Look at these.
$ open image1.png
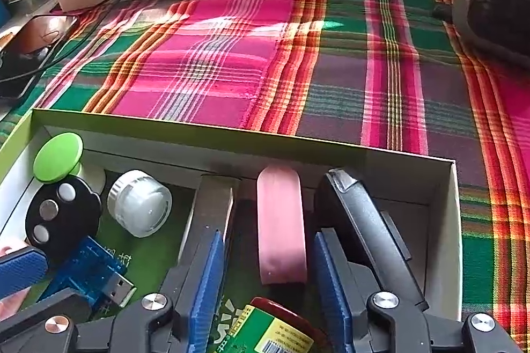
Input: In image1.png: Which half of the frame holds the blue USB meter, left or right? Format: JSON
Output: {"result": "left"}
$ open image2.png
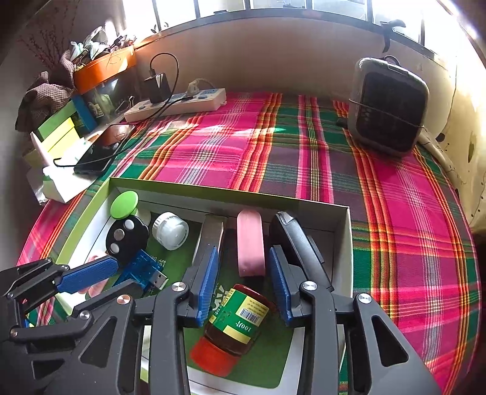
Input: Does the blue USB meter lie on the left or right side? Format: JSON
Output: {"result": "left"}
